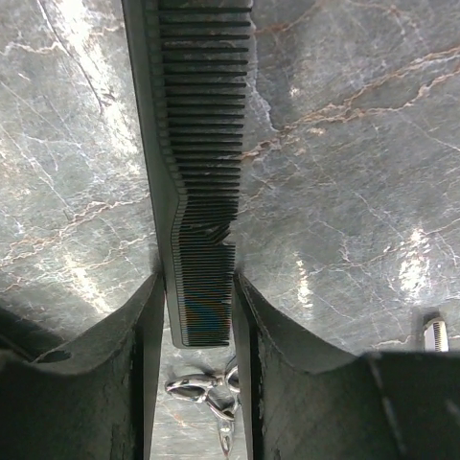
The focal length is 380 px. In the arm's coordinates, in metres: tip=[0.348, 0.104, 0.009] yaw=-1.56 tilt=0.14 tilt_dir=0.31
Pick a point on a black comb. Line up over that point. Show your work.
Black comb: pixel (189, 50)
Going straight down, the gripper lands at: (198, 283)
Gap right in the picture ≈ -0.001 m
Gap up in the picture ≈ 0.087 m
Picture right, in the arm's axes = (cos(yaw), sin(yaw)) = (cos(-1.56), sin(-1.56)) = (0.011, -1.000)
Picture up, in the arm's axes = (-sin(yaw), cos(yaw)) = (1.000, 0.011)
Move = gap right · picture right + gap up · picture up = -0.001 · (0.011, -1.000) + 0.087 · (1.000, 0.011) = (0.087, 0.002) m
Target = tip + move = (0.348, 0.104) + (0.087, 0.002) = (0.435, 0.106) m
Distance to move = √(0.087² + 0.002²) = 0.087 m
Lined up before the move (within 0.02 m)? 0.087 ≥ 0.02, so no
